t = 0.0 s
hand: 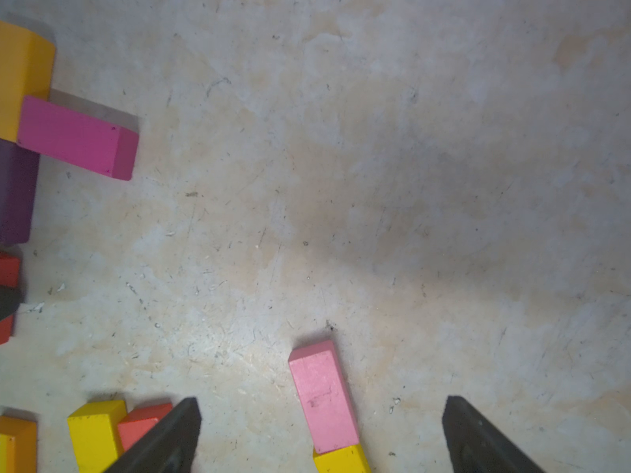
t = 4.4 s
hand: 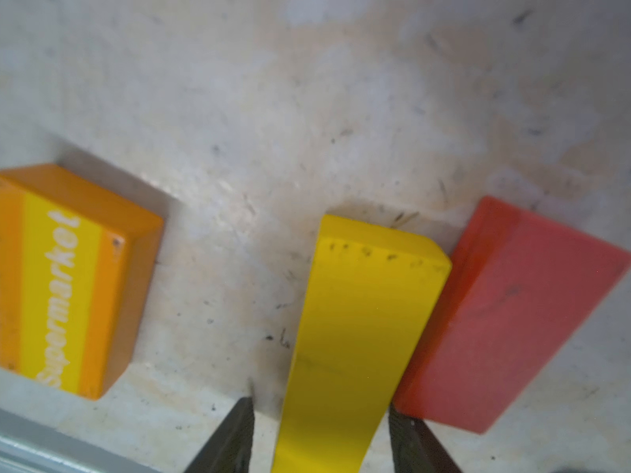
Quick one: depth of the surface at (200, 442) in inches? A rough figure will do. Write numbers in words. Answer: four inches
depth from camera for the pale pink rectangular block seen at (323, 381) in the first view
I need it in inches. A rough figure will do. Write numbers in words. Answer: six inches
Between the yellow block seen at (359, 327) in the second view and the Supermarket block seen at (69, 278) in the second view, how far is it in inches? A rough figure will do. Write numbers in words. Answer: three inches
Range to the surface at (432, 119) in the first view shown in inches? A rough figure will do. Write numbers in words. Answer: six inches
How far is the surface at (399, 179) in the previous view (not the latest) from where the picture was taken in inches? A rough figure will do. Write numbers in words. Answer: six inches
